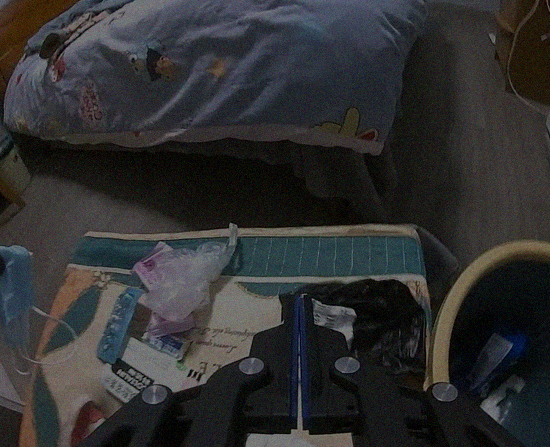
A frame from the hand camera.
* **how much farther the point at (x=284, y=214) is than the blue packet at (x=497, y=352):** 15.8 in
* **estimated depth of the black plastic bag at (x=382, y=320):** 9.9 in
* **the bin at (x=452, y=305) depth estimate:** 9.3 in
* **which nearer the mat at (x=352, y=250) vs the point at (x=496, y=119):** the mat at (x=352, y=250)
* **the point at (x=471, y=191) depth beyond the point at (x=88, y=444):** 23.4 in
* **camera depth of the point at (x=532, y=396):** 11.2 in
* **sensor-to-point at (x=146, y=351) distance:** 11.5 in
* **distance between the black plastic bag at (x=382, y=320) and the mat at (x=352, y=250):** 3.9 in
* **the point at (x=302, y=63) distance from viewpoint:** 13.4 in
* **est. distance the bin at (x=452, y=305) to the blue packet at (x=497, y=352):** 7.3 in
